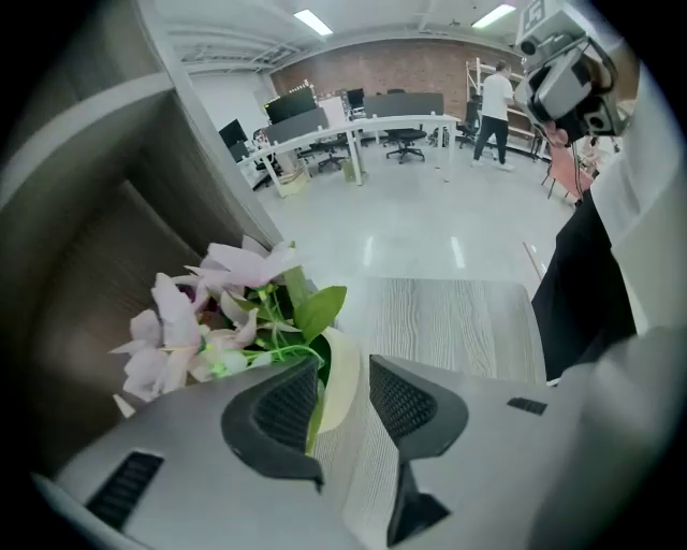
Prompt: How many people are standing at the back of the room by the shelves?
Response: There is one person standing there.

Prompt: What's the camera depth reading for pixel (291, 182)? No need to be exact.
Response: 6 feet

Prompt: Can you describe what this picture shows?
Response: A gripper's two dark fingers are near pale pink flowers on a grey wood-grain surface, with an office of desks, chairs and a brick wall in the background.

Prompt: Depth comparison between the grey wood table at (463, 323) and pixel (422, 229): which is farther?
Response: Pixel (422, 229)

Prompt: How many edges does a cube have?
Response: A cube has twelve edges.

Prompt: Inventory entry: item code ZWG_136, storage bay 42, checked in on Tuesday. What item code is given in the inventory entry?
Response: The item code is ZWG_136.

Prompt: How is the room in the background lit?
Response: Brightly, by ceiling lights

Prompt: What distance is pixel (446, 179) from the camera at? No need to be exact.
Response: 5 feet

